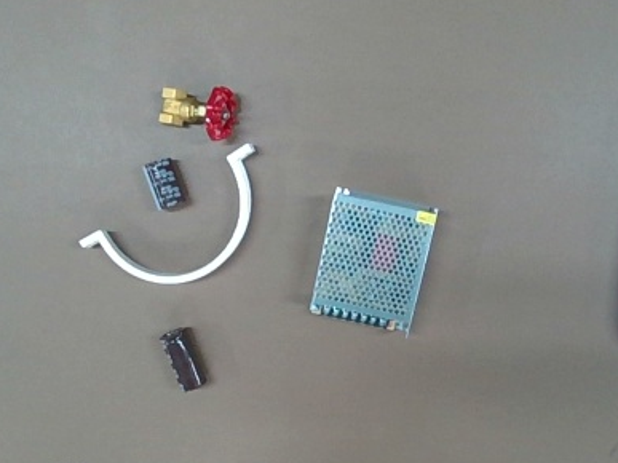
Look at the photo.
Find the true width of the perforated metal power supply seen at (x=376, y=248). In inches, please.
~3.9 in
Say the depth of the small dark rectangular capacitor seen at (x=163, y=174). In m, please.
~0.606 m
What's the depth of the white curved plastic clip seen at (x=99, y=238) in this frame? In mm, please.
~617 mm
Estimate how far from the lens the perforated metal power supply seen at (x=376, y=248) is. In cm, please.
~59.7 cm
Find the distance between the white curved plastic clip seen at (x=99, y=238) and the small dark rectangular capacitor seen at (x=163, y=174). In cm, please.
~9.2 cm
